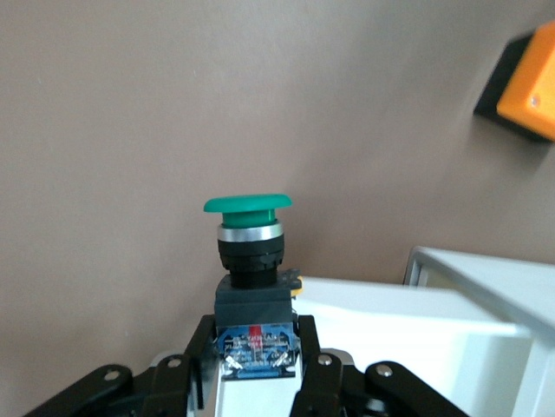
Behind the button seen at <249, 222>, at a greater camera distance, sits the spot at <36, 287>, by 0.168 metres.
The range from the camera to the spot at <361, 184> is 0.316 metres.
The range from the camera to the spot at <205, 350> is 0.132 metres.
